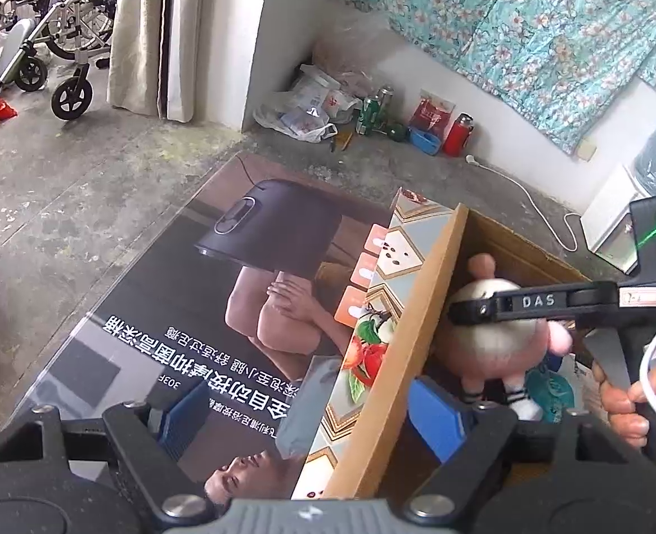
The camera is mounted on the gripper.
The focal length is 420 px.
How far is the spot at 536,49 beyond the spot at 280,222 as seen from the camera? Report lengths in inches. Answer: 30.9
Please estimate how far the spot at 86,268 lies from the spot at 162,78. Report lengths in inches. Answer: 28.7
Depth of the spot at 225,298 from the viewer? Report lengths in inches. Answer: 16.7
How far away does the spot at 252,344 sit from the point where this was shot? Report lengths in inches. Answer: 15.7
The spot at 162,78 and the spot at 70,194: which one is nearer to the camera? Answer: spot at 70,194
